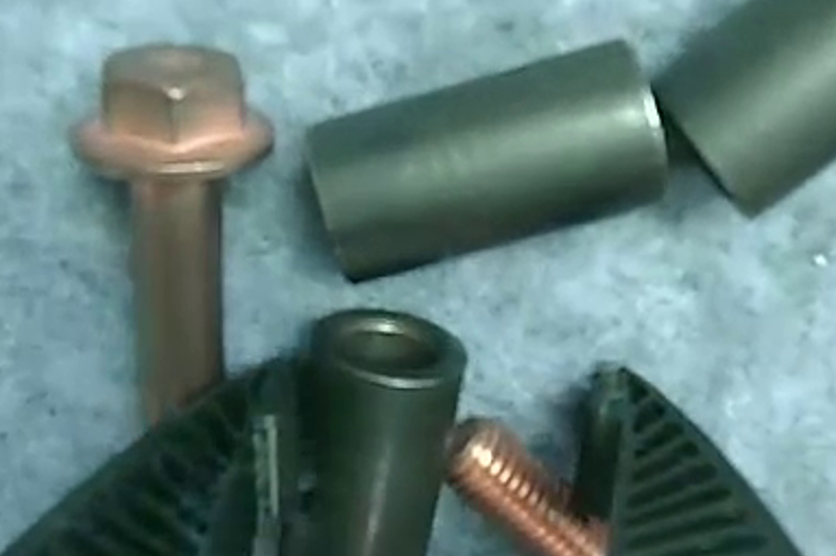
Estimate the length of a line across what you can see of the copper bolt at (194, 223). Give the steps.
True size: about 3.4 cm
Edges: (150, 46), (222, 336)
Size in pixels = sqrt((222 - 150)^2 + (336 - 46)^2) = 299 px
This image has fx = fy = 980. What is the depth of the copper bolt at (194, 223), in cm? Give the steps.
Distance from the camera = focal length * true size / size in pixels = 980 * 3.4 / 299 = 11.1 cm
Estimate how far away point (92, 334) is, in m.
0.12
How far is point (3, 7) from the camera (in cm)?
10.5
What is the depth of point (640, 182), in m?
0.10
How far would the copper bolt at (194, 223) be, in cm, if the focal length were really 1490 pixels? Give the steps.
Distance from the camera = focal length * true size / size in pixels = 1490 * 3.4 / 299 = 16.9 cm
